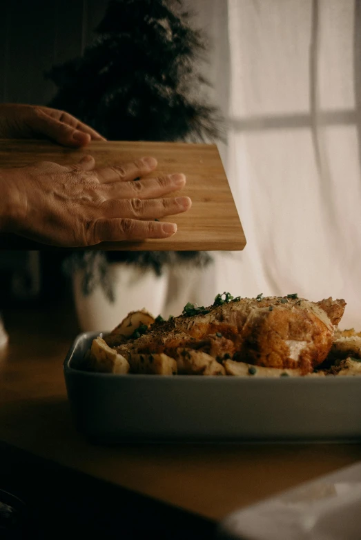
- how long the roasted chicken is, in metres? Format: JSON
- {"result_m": 0.187}
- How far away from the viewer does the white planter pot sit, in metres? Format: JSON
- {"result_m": 1.314}
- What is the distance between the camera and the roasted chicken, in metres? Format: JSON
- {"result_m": 0.732}
